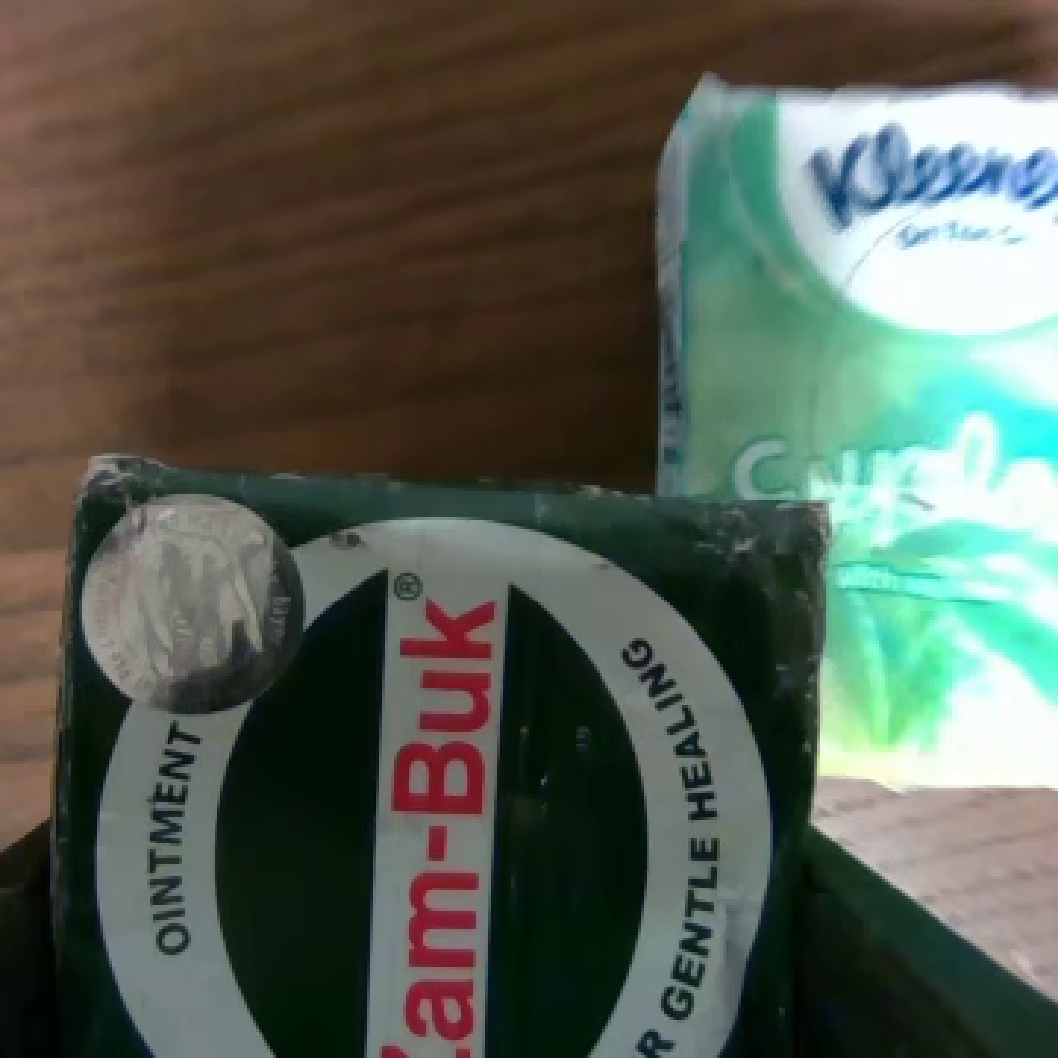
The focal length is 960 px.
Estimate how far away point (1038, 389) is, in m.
0.09
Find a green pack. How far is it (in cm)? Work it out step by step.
Position in the image: (442, 700)
Edge pixels: (60, 755), (808, 792)
Size in pixels = √((808 - 60)² + (792 - 755)²) = 749 px
Real size ≈ 6.1 cm
Depth = focal length × real size / size in pixels = 960 × 6.1 / 749 = 7.8 cm
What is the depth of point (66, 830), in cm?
7.7
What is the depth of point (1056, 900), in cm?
13.1
